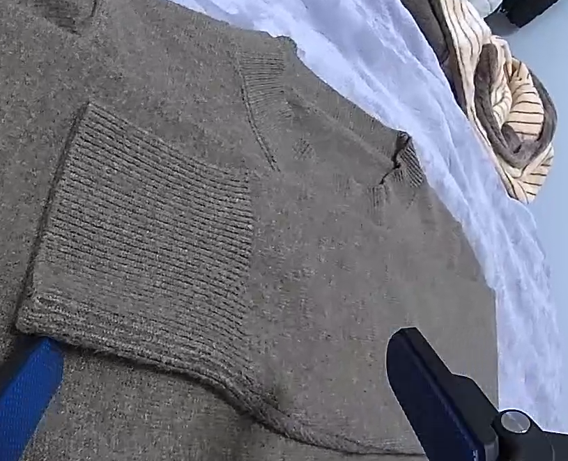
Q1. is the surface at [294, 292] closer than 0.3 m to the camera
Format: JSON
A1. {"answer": true}

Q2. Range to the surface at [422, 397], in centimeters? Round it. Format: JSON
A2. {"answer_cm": 10}

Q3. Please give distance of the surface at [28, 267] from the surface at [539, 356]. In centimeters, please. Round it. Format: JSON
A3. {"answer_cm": 61}

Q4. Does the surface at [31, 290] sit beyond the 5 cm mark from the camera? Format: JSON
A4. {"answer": true}

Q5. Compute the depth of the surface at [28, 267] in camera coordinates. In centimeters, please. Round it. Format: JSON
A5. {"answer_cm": 10}

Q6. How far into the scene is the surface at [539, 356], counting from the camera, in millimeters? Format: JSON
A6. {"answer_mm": 501}

